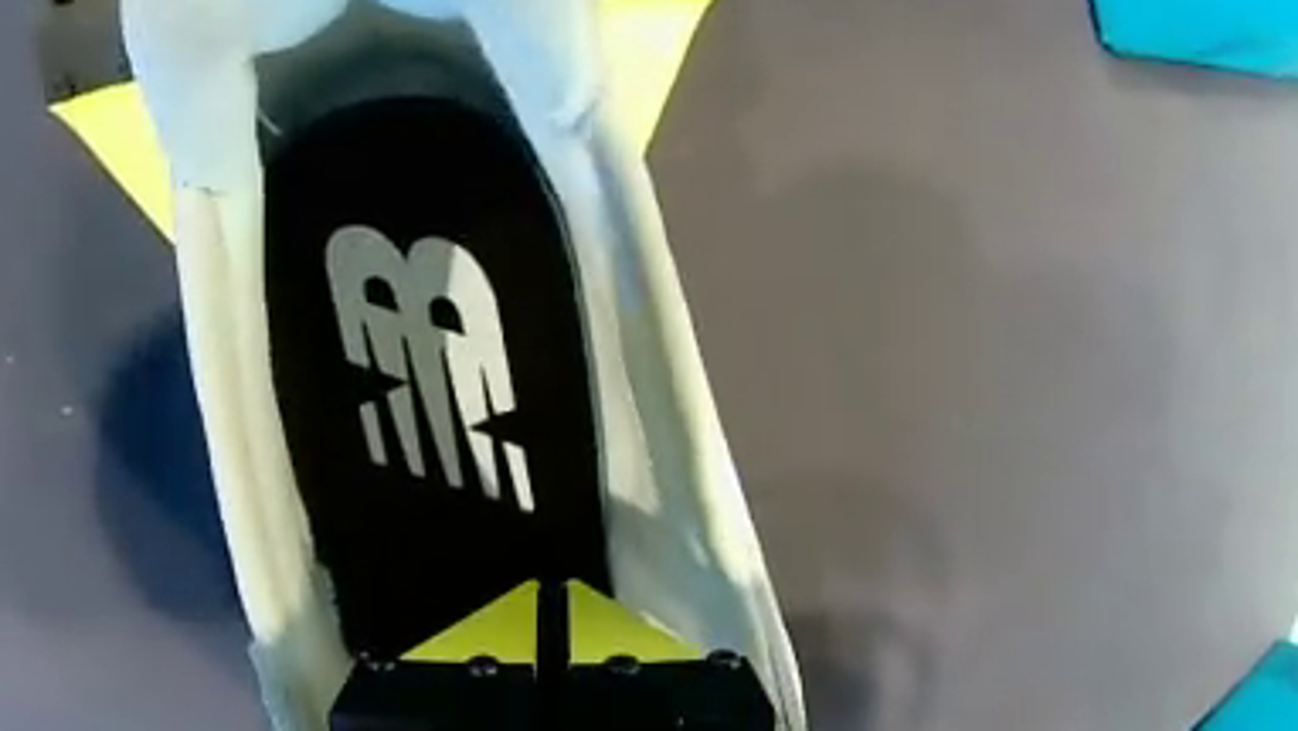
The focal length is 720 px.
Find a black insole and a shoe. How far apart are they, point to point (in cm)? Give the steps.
Black insole: pixel (446, 447), depth ≈ 13.1 cm
Shoe: pixel (436, 321), depth ≈ 12.7 cm
Difference in the image plane ≈ 2.3 cm
Depth difference = 13.1 − 12.7 = 0.4 cm
Total distance = √(difference in the image plane² + depth difference²) = √(2.3² + 0.4²) = 2.3 cm
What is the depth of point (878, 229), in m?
0.18
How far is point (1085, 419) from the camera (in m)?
0.21
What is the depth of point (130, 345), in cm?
15.4
